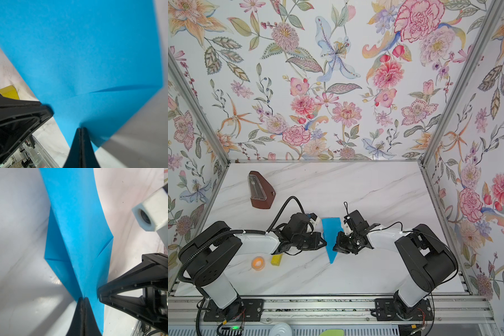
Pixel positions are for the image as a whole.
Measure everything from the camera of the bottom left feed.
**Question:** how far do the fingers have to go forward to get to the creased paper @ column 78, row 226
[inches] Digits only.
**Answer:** 0.9

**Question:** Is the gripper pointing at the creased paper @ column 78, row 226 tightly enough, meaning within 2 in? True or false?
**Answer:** false

